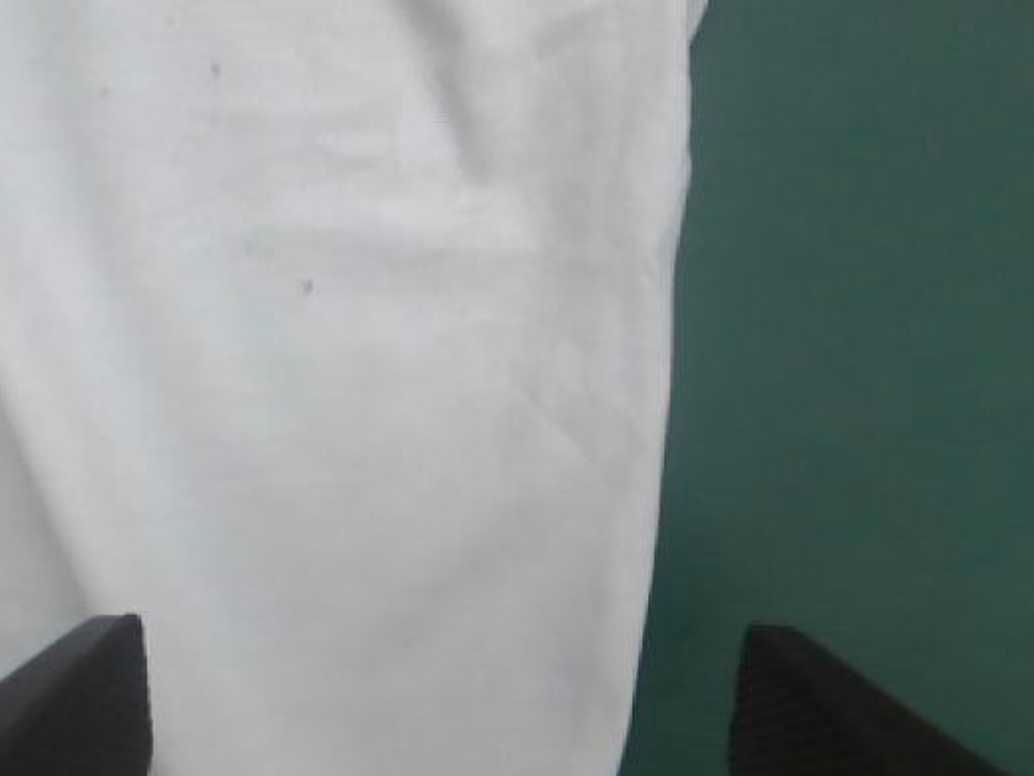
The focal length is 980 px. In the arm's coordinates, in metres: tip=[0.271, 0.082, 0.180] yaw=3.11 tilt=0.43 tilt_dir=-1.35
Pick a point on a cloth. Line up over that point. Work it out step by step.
Cloth: pixel (227, 319)
Where the gripper would land: (485, 598)
Offset right in the image: about -0.058 m
Offset up in the image: about 0.061 m
Image right, in the arm's axes = (cos(yaw), sin(yaw)) = (cos(3.11), sin(3.11)) = (-1.000, 0.032)
Image up, in the arm's axes = (-sin(yaw), cos(yaw)) = (-0.032, -1.000)
Move = offset right * image right + offset up * image up = -0.058 * (-1.000, 0.032) + 0.061 * (-0.032, -1.000) = (0.056, -0.063) m
Target = tip + move = (0.271, 0.082) + (0.056, -0.063) = (0.327, 0.019) m
Distance to move = sqrt(0.056^2 + (-0.063)^2) = 0.084 m
Already lined up (within 0.02 m)? 0.084 >= 0.02, so no
